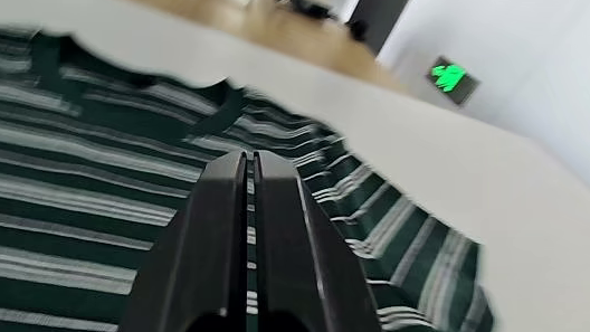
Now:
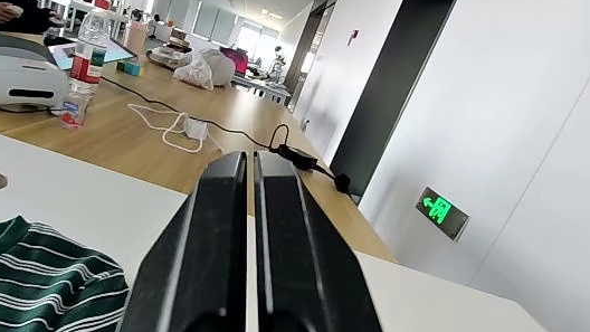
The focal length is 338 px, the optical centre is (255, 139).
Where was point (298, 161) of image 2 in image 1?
[309, 8]
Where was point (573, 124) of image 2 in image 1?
out of view
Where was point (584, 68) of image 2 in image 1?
out of view
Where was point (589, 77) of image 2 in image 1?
out of view
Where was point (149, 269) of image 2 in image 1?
on the gripper
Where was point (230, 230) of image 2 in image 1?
on the gripper
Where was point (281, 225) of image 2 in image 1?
on the gripper
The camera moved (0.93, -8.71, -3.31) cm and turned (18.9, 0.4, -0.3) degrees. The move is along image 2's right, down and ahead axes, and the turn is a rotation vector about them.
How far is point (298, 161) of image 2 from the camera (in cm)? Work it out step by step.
Match in image 1: (309, 8)
Lens distortion: small
Corrected for the turn = (309, 8) rotated by (-18.9, -0.4, 0.3) degrees = (303, 126)
Shift in y = 126 - 161 = -35 px
Pixels from centre = 126 - 139 = -13 px
Depth = (focal length × move down - pixels from centre × move ahead) / shift = (338 × (-8.71) - (-13) × (-3.31)) / (-35) = (-2943.98 - 43.03) / (-35) = -2987.01 / (-35) = 85.3 cm
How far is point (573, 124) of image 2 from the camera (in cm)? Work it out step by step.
Match in image 1: out of view, so can't triangulate
Estimated depth ≈ 113.4 cm
